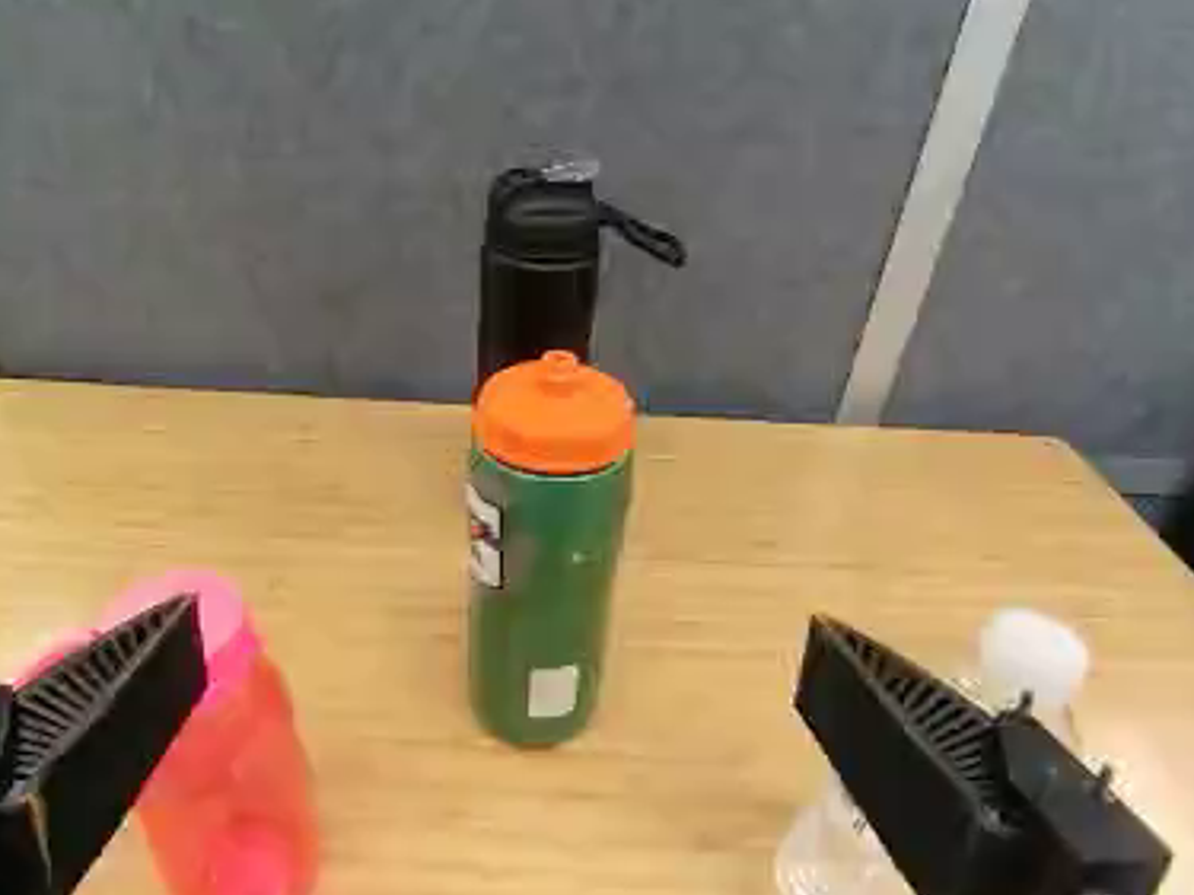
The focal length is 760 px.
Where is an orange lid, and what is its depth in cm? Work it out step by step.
Location: (546, 415)
Endpoints: (476, 412), (632, 412)
Size in the image = 632 - 476 = 156 px
Physical size ≈ 6.4 cm
Depth = focal length × physical size / size in the image = 760 × 6.4 / 156 = 31.2 cm
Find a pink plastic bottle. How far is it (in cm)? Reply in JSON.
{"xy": [227, 807], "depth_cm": 28.2}
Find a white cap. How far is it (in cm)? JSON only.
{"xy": [1033, 654], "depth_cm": 22.7}
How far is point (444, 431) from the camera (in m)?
0.669
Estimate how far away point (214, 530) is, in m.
0.552
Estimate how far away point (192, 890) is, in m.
0.306
